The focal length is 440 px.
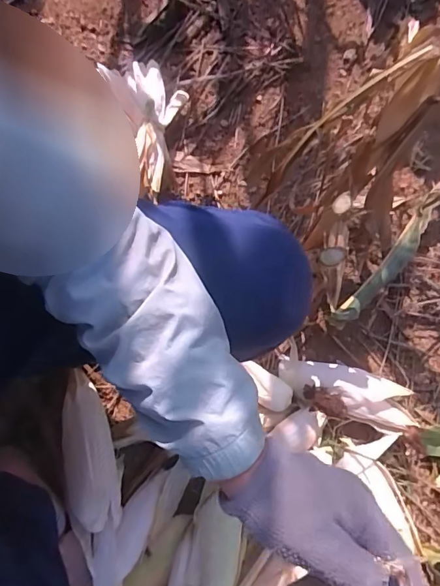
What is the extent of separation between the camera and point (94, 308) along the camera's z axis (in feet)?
0.878

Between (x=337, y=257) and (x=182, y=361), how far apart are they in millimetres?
296

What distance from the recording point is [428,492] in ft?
2.312

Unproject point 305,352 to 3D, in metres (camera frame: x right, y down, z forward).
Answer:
(0.152, 0.106, 0.789)

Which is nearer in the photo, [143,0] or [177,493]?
[177,493]

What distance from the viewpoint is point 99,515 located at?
57.3 centimetres

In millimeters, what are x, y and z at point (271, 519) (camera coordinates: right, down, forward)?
(30, 131, 255)

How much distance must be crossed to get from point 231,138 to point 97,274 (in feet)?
1.967

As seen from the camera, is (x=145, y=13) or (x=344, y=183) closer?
(x=344, y=183)

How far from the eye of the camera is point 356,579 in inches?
9.74

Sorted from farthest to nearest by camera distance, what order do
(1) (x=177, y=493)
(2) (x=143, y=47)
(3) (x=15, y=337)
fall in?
(2) (x=143, y=47) > (1) (x=177, y=493) > (3) (x=15, y=337)

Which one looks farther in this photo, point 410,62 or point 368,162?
point 368,162

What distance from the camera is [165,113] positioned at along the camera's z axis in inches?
29.41

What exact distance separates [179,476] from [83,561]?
0.168 meters

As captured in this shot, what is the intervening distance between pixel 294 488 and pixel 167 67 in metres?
0.808

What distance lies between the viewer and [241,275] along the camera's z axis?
33.2 cm

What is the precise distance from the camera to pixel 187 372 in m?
0.261

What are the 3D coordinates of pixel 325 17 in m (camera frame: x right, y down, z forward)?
(0.216, -0.564, 0.903)

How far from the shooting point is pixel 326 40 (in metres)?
0.909

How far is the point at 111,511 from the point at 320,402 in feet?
1.113

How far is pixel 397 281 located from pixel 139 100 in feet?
1.719

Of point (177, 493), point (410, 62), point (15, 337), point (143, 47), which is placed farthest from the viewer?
point (143, 47)

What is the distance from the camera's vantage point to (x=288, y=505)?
259 millimetres
